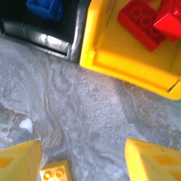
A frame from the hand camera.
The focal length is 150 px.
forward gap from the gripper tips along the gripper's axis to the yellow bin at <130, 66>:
3.3in
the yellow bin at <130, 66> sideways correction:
2.0in right
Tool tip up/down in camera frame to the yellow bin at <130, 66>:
Up
